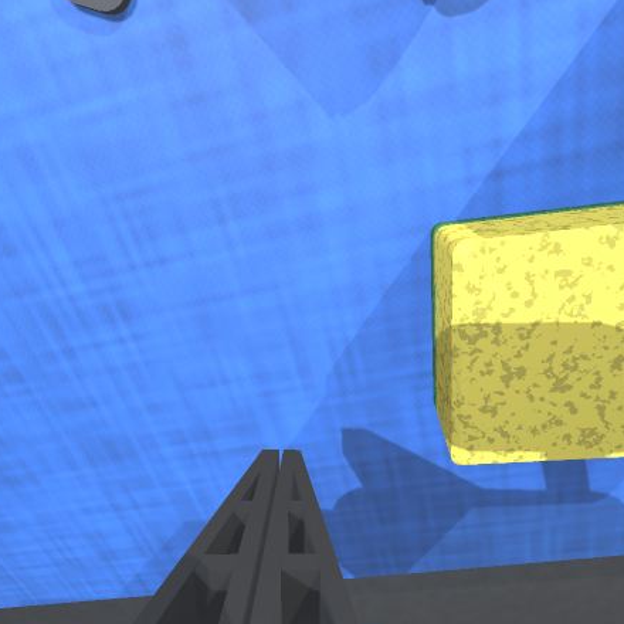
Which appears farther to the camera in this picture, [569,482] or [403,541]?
[403,541]

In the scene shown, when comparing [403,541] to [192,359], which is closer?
[192,359]

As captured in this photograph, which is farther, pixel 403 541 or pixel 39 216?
pixel 403 541

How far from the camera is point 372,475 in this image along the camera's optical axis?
157 mm

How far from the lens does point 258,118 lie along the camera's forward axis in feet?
0.377

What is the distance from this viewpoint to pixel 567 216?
99 mm

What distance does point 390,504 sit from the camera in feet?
0.529

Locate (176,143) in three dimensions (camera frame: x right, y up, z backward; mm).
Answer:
(-39, 49, -120)

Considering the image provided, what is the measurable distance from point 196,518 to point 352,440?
0.088m

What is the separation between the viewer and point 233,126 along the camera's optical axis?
11.6 centimetres

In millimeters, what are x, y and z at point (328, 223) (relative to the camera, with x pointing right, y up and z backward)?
(6, 27, -123)

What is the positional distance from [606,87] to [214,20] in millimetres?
104

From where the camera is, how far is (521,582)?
1.242 meters

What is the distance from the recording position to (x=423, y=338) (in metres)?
0.132

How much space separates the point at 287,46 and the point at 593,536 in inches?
8.65

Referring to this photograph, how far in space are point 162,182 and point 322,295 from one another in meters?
0.061

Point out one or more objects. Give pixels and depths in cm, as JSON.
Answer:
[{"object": "sponge", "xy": [583, 331], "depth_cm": 9.1}]

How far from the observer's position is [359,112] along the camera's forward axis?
111mm
